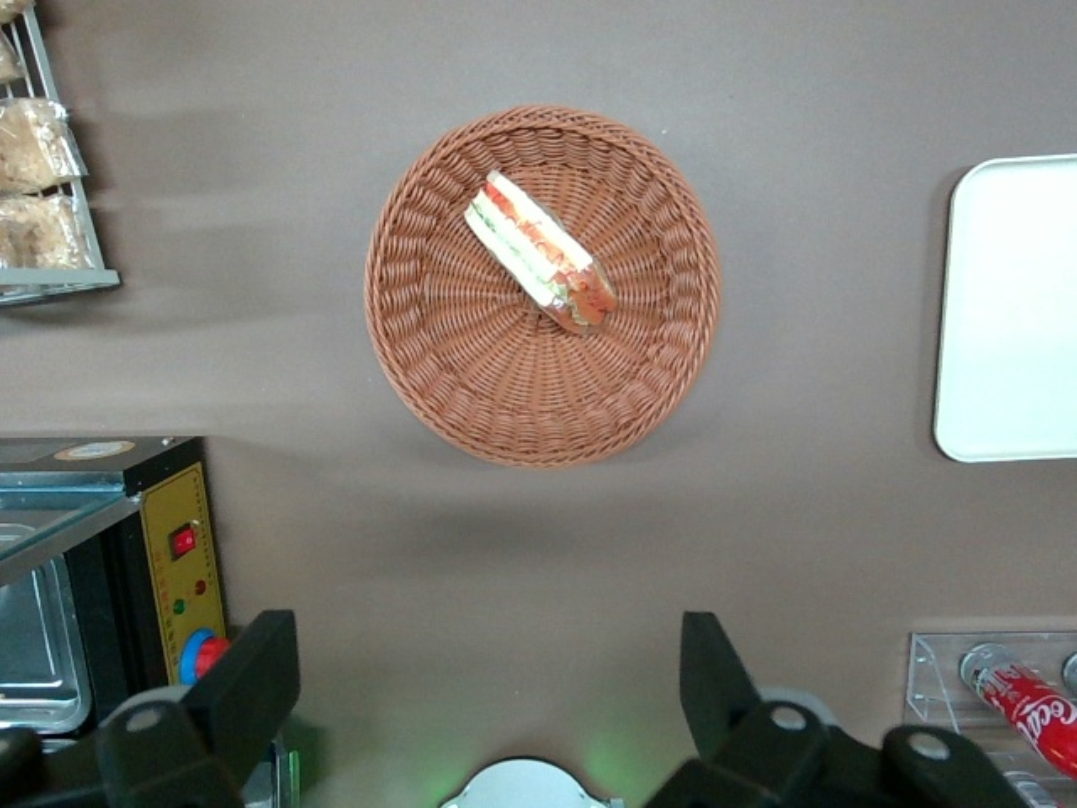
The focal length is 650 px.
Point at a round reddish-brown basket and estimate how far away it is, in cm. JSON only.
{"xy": [436, 371], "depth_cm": 59.1}
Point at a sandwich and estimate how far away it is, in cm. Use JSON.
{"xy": [541, 253], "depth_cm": 47.3}
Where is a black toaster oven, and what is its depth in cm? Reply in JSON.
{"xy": [101, 571], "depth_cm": 52.0}
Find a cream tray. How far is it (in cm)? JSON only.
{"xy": [1010, 302], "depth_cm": 57.6}
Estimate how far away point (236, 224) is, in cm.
58.8
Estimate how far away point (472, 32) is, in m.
0.55
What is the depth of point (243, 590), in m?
0.66
